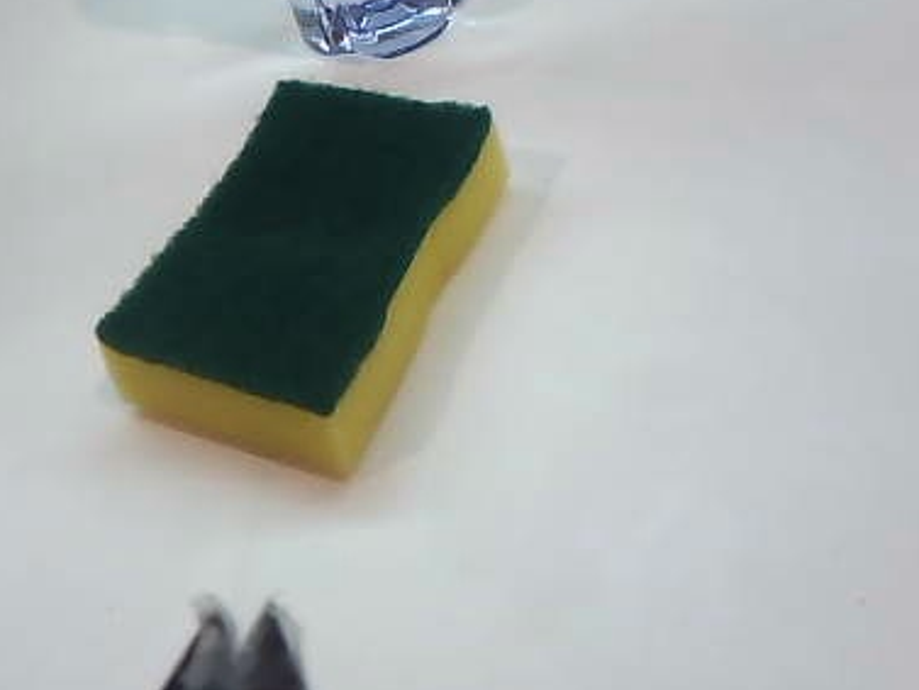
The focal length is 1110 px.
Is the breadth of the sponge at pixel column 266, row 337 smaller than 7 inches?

Yes

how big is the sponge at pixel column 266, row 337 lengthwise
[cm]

10.6 centimetres

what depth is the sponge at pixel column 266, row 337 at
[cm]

26.5 centimetres

